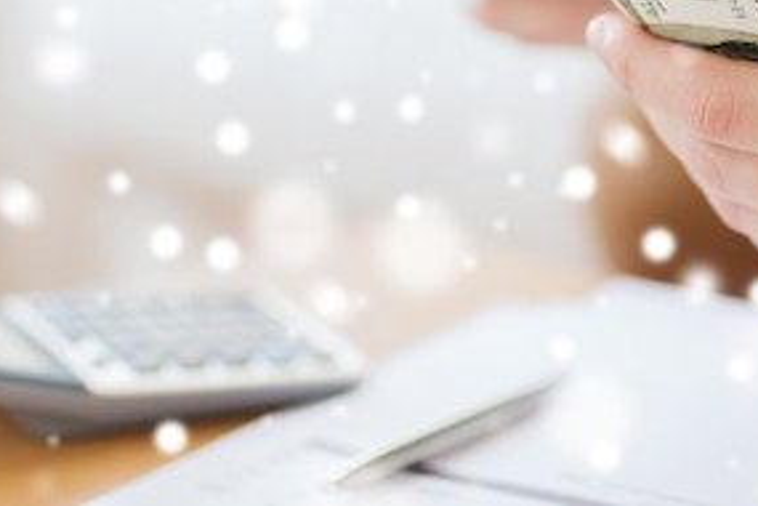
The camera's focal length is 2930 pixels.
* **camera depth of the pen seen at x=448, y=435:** 80.5 centimeters
